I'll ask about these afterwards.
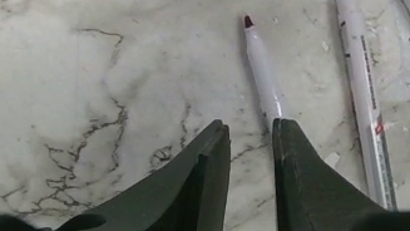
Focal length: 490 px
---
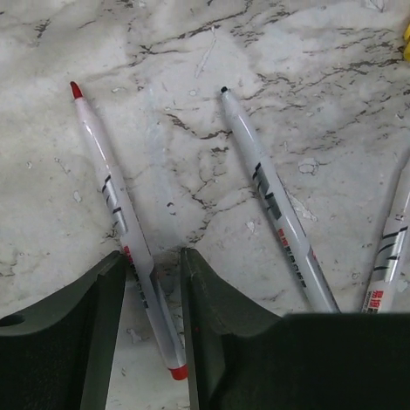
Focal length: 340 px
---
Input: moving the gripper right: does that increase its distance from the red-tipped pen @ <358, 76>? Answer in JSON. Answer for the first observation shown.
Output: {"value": false}
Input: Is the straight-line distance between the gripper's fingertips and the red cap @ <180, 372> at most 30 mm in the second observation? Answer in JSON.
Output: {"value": false}
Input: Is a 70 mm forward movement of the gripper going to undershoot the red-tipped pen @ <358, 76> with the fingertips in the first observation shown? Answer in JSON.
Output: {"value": false}
